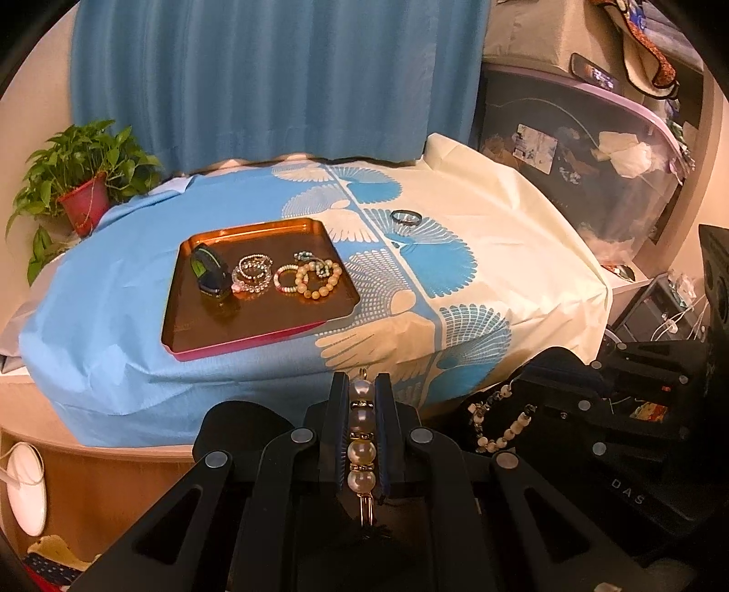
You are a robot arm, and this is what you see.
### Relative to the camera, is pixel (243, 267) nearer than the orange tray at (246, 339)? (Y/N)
N

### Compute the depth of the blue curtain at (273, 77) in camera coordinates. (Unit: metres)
The blue curtain at (273, 77) is at a depth of 0.514 metres.

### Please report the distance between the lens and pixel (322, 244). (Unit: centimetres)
The estimated depth of pixel (322, 244) from the camera is 43.3 centimetres.

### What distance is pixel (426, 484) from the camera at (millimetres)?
The camera sees pixel (426, 484) at a depth of 64 millimetres.

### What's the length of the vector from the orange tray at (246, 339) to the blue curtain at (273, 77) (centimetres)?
The Euclidean distance from the orange tray at (246, 339) to the blue curtain at (273, 77) measures 68.6 centimetres.

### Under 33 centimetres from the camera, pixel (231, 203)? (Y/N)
N

